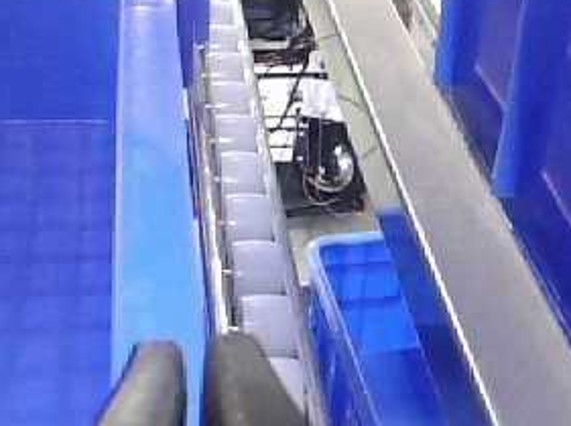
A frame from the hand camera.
From the camera's viewpoint, is point (517, 274) closer in than point (238, 392)? Yes or no? -> no
From the camera's viewpoint, is point (228, 327) closer in than point (208, 374)? Yes or no? -> no
From the camera's viewpoint, is point (51, 228) closer in than point (476, 49)? Yes or no? -> yes
Along the viewing direction, how far away is point (450, 216)? In cm, please. -> 38.9
Determine the distance from point (51, 228) to point (208, 374). In cm, please. -> 34.6
Calculate the distance from point (476, 49) to point (517, 274). In cm, please. -> 19.1
I'm wondering how far point (238, 392) is from point (450, 216). In cm, please. -> 29.6
